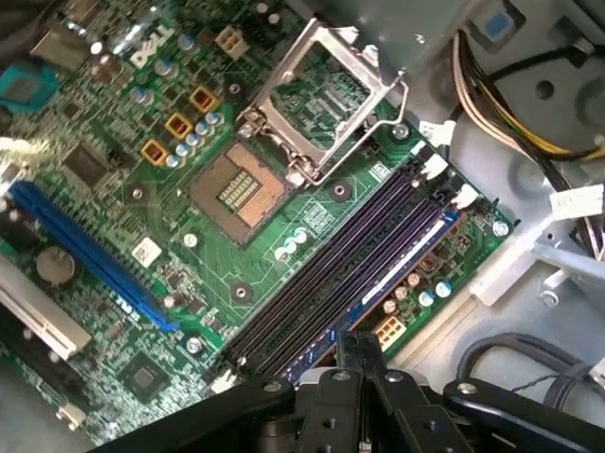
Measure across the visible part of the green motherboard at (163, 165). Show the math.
Actual size ≈ 19.8 cm
Opposite edges: (50, 297), (294, 14)
Apparent size = √((294 - 50)² + (297 - 14)²) = 374 px
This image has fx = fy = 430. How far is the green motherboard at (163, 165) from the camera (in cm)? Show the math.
Depth = focal length × actual size / apparent size = 430 × 19.8 / 374 = 22.8 cm
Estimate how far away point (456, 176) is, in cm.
20.2
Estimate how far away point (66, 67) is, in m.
0.21
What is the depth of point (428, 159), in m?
0.20
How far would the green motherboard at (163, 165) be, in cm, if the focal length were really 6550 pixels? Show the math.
Depth = focal length × actual size / apparent size = 6550 × 19.8 / 374 = 346.8 cm
